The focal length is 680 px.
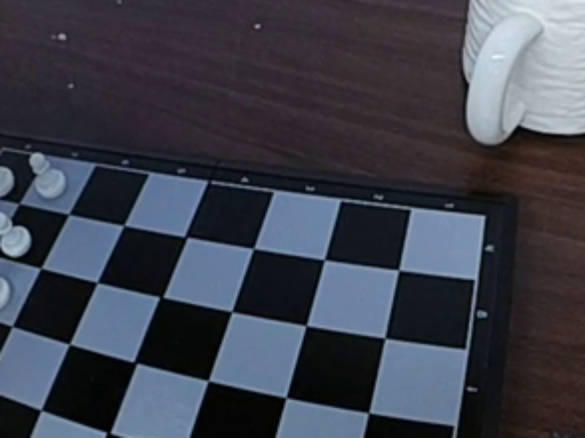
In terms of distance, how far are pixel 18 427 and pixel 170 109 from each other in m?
0.20

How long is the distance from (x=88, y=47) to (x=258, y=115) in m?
0.14

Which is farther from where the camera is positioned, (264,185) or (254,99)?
(254,99)

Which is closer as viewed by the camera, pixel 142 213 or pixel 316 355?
pixel 316 355

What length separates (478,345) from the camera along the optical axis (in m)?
0.25

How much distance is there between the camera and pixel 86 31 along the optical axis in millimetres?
434

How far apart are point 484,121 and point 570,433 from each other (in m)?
0.14

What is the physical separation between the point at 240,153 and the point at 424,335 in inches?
5.64

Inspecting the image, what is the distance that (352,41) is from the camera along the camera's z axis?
0.39 metres

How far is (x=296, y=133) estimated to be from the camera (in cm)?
35.3

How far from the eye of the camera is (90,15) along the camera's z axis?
17.50 inches

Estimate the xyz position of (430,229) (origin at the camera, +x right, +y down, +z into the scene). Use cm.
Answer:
(5.9, 0.5, 28.8)

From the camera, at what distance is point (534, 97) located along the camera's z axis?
30.6 centimetres

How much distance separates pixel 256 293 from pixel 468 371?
9.2 centimetres

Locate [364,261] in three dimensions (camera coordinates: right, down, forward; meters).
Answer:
(0.030, 0.018, 0.284)

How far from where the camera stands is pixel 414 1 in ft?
1.33

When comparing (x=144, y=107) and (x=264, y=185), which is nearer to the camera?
(x=264, y=185)

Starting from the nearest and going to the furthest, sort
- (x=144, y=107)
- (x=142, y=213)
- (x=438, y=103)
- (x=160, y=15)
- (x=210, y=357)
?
1. (x=210, y=357)
2. (x=142, y=213)
3. (x=438, y=103)
4. (x=144, y=107)
5. (x=160, y=15)

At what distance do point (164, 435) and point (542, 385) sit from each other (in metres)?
0.15

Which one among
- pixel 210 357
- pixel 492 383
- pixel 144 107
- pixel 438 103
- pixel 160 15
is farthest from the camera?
pixel 160 15

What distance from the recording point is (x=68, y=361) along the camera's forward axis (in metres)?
0.27

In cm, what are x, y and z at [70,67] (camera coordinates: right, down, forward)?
(-14.4, -9.4, 41.3)

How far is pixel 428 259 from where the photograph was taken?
280 mm
